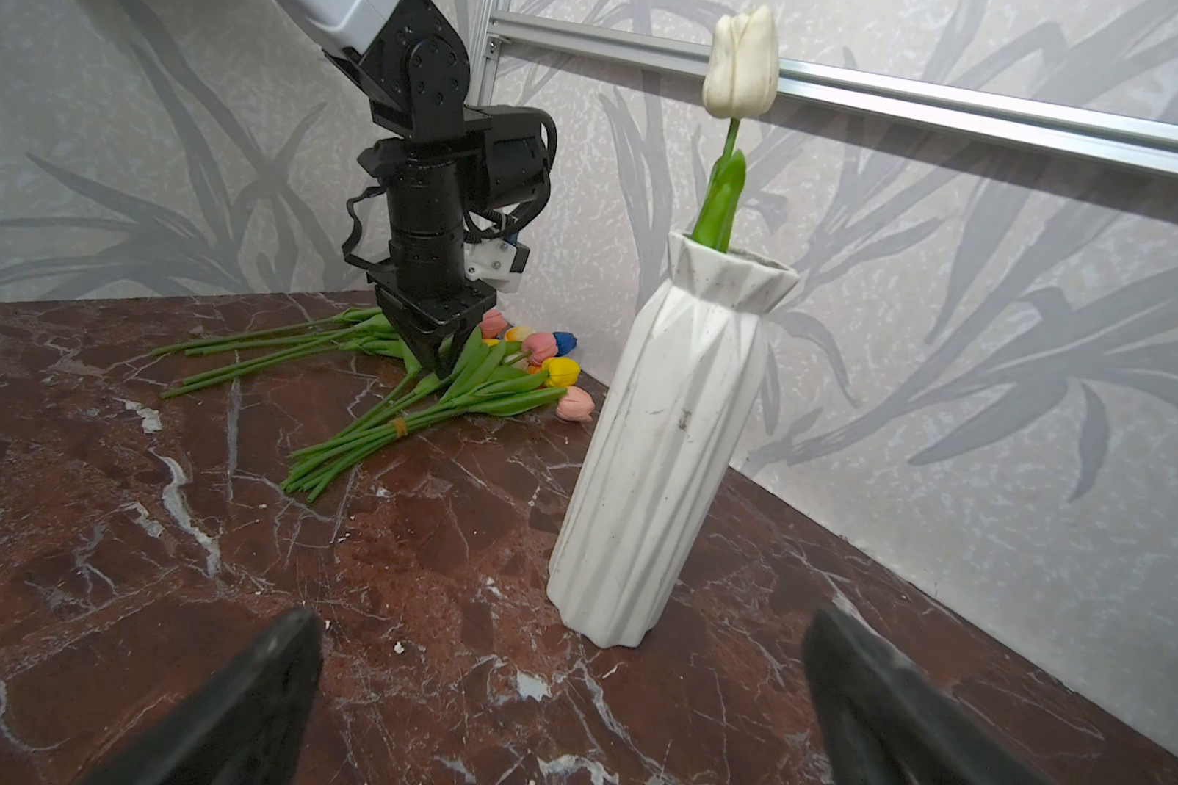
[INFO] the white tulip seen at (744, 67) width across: 30 millimetres
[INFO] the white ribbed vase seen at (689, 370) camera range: 254 millimetres
